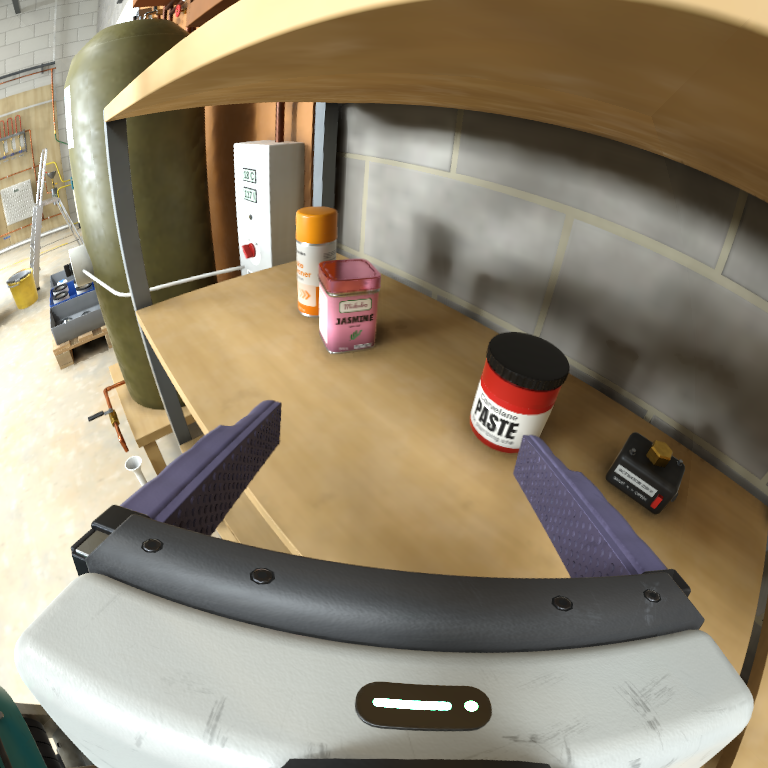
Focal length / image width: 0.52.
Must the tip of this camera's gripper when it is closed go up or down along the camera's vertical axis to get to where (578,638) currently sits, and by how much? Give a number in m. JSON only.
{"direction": "down", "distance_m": 0.016}

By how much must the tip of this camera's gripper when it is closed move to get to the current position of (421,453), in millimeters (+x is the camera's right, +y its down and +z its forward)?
(33, 47, 225)

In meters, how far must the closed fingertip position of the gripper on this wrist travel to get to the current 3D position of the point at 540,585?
0.138

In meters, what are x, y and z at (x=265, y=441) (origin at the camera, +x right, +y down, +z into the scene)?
(-0.056, 0.027, 0.181)

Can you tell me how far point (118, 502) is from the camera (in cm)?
125.2

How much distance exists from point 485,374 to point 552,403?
0.266 feet

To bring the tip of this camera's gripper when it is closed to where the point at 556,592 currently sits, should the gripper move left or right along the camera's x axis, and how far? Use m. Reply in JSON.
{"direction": "right", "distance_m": 0.027}

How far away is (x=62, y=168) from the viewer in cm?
382.2

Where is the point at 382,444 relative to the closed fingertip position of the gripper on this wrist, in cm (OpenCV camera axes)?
(-1.1, 3.8, 23.1)

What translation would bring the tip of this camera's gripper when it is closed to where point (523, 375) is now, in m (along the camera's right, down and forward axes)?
(0.128, -0.038, 0.166)

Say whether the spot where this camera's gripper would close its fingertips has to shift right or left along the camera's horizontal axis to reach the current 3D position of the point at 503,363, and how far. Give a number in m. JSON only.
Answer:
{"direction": "right", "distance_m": 0.111}

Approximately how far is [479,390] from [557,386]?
0.296ft

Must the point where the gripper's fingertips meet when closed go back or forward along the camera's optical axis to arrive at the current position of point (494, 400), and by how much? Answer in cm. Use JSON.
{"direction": "forward", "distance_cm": 20.4}

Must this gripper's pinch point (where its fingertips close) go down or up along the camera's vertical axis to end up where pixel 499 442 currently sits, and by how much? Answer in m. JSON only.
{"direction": "down", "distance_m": 0.036}

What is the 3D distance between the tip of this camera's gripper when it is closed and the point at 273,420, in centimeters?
6.7

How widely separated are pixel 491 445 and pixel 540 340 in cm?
13.4

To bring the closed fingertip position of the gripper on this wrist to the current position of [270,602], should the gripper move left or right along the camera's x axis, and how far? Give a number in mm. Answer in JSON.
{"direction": "left", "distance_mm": 28}

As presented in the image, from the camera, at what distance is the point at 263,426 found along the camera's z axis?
173 millimetres

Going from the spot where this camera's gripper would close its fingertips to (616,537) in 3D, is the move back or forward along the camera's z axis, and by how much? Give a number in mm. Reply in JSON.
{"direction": "back", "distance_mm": 100}

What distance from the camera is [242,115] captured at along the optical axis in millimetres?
936
